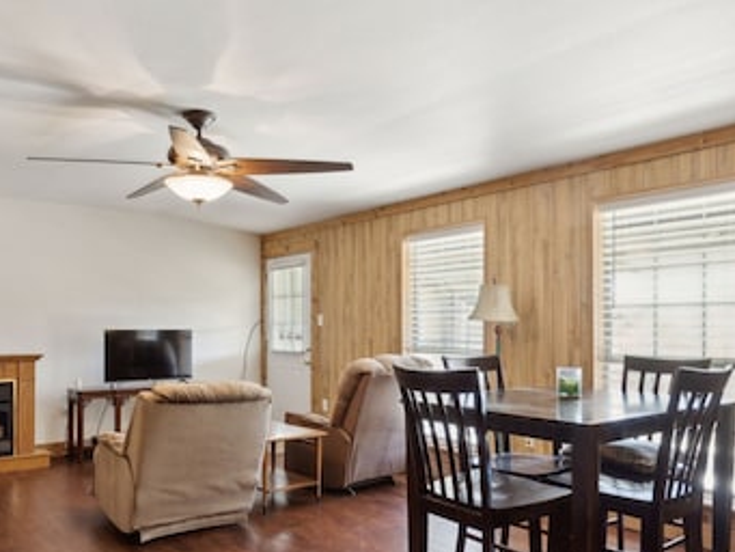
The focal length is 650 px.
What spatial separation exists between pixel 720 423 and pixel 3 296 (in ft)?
18.6

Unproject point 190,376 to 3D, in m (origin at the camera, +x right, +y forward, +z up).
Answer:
(-1.83, 6.51, -1.04)

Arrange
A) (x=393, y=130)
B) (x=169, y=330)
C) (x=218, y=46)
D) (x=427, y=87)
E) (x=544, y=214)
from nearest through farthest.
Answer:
(x=218, y=46) < (x=427, y=87) < (x=393, y=130) < (x=544, y=214) < (x=169, y=330)

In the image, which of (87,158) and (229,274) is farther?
(229,274)

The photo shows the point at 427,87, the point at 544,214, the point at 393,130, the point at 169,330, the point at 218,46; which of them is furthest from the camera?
the point at 169,330

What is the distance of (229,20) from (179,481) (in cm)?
241

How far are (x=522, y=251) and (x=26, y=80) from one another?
3370 mm

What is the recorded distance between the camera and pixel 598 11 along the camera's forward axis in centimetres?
256

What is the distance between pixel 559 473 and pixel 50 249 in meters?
5.08

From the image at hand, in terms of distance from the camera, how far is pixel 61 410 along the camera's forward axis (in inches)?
235

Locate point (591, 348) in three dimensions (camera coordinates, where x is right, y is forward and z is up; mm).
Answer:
(1483, 4416, -496)

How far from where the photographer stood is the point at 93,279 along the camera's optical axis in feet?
20.5

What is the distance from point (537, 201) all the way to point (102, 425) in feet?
14.9

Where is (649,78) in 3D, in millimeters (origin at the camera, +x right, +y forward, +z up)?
(1289, 3194, 893)

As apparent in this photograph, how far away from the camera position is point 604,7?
8.29 ft

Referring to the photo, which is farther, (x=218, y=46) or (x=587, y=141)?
(x=587, y=141)

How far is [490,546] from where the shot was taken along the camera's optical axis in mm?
2321

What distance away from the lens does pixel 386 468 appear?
15.9 feet

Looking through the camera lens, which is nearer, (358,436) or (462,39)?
(462,39)

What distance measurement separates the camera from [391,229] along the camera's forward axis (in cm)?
602

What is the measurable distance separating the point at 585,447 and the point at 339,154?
8.94 feet

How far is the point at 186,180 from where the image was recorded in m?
3.50

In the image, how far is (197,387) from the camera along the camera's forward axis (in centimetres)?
350
